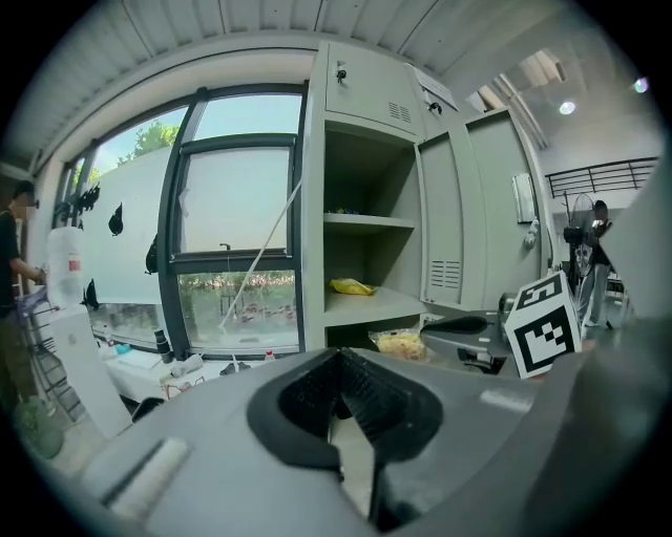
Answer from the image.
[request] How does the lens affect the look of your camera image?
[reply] It's a wide fisheye view, with curved lines and dark, rounded corners.
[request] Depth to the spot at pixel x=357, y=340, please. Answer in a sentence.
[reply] The scene depth at the spot at pixel x=357, y=340 is 62.8 centimetres.
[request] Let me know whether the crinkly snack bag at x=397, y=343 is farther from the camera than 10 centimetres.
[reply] Yes.
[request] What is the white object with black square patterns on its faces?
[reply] It's a cube-like block carrying fiducial markers, attached near another gripper.
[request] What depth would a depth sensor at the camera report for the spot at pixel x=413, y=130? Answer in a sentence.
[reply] The spot at pixel x=413, y=130 appears at a camera distance of 32.2 centimetres.
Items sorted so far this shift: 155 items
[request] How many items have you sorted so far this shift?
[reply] I have sorted 155 items so far this shift.
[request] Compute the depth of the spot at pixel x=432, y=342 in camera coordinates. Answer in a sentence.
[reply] The camera sees the spot at pixel x=432, y=342 at a depth of 18.8 centimetres.
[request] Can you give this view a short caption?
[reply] A gripper's view of an open grey locker beside large windows, with people in the background.
